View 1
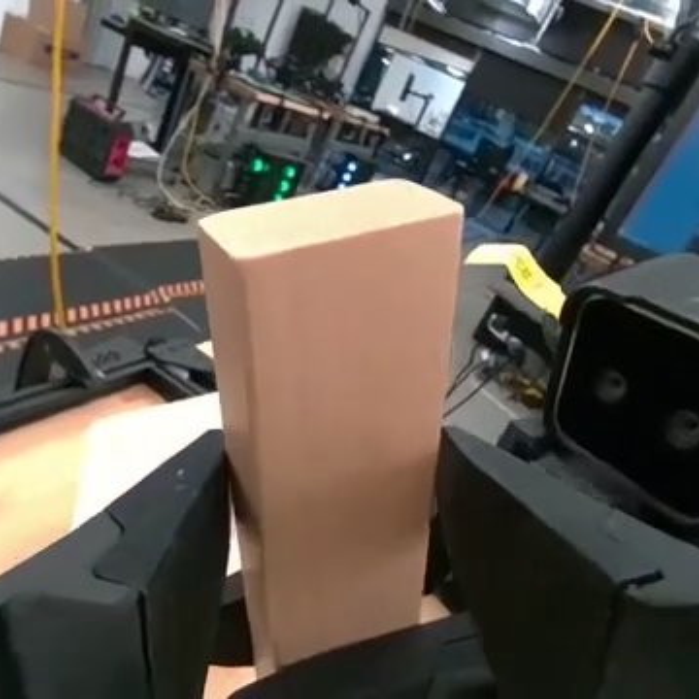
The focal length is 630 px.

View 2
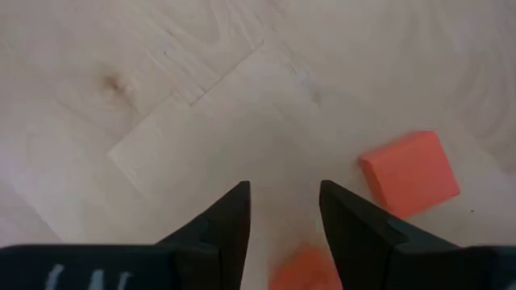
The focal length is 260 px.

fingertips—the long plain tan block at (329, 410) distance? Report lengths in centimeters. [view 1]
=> about 2.5 cm
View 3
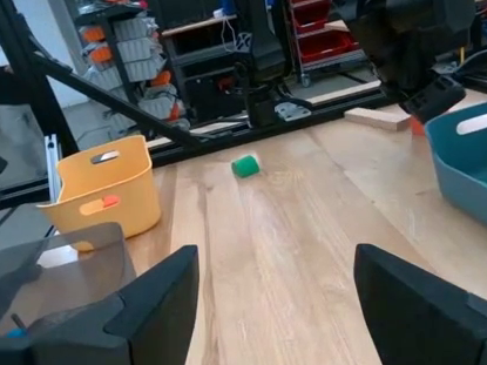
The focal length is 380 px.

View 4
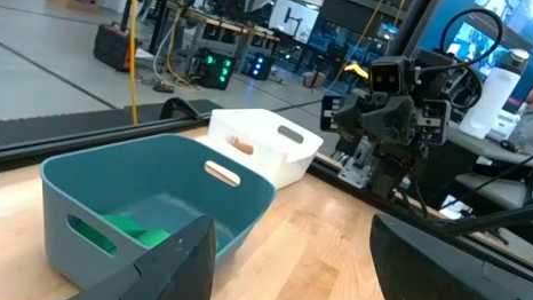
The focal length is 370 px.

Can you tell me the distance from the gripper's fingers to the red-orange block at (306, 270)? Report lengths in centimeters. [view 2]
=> about 4.7 cm
